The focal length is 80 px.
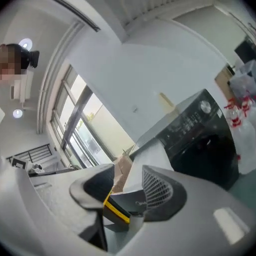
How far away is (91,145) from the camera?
2.262m

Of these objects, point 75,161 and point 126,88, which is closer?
point 126,88

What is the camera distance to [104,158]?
214.4 cm

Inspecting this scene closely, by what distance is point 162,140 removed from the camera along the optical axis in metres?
0.346

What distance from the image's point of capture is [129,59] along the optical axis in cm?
106.0

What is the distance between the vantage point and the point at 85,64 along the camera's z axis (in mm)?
1433

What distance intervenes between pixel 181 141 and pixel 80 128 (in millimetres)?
2746

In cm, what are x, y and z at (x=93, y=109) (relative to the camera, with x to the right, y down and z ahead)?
(-93.8, -50.2, 195.3)

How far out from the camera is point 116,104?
1.311 metres

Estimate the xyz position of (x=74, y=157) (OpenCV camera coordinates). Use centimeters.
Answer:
(-242.0, 134.1, 290.7)

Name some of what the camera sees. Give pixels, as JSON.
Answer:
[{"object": "drawer", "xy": [150, 152]}]

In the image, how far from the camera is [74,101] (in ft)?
7.088

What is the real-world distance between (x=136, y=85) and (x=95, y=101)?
1254mm

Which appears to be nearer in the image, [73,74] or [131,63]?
[131,63]

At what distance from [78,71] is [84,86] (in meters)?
0.478

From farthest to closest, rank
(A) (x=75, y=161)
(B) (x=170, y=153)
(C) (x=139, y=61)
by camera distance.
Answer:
(A) (x=75, y=161) → (C) (x=139, y=61) → (B) (x=170, y=153)

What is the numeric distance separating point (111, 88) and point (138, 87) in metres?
0.516

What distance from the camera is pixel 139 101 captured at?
1.147 metres
